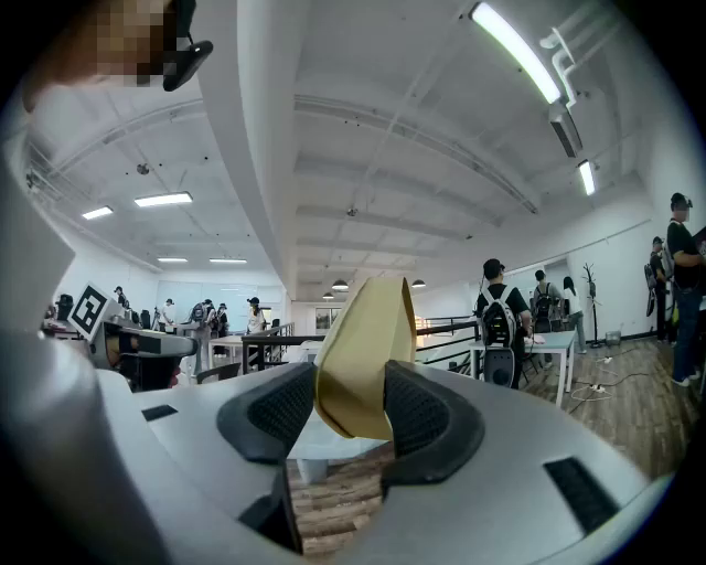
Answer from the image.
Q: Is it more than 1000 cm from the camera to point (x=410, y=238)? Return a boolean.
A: false
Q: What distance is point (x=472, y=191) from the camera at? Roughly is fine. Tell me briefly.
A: It's 302 cm away.
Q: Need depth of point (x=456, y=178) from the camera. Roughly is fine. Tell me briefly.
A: Looks like 273 cm.
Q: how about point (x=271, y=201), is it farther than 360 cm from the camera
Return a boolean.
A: false
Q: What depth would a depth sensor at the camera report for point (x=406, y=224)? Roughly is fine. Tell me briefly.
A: 461 cm.
